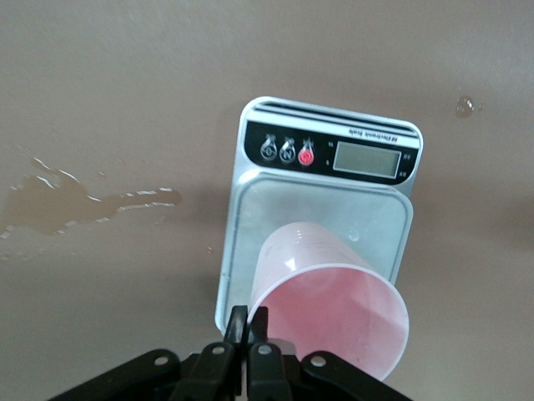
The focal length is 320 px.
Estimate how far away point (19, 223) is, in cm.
25.6
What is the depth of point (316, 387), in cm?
10.4
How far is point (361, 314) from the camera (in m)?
0.182
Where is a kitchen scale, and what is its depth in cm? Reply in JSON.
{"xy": [336, 169], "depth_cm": 24.7}
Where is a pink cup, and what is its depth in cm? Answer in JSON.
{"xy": [327, 301], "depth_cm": 21.4}
